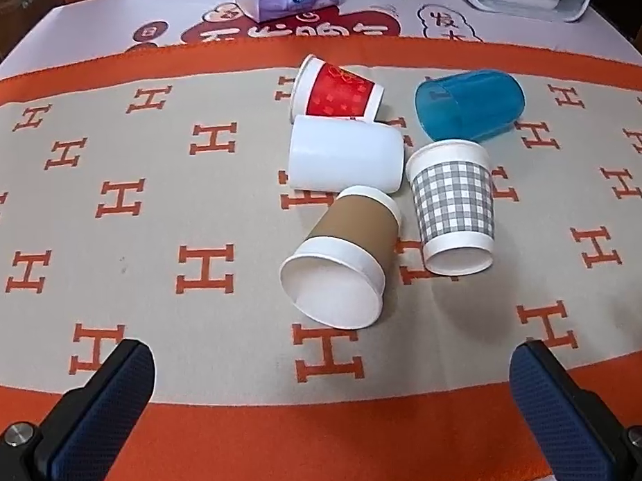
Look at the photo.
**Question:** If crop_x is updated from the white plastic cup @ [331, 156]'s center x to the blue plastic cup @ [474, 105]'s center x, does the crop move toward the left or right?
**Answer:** right

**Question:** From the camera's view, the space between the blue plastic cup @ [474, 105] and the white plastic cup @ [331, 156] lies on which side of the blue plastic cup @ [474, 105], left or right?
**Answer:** left

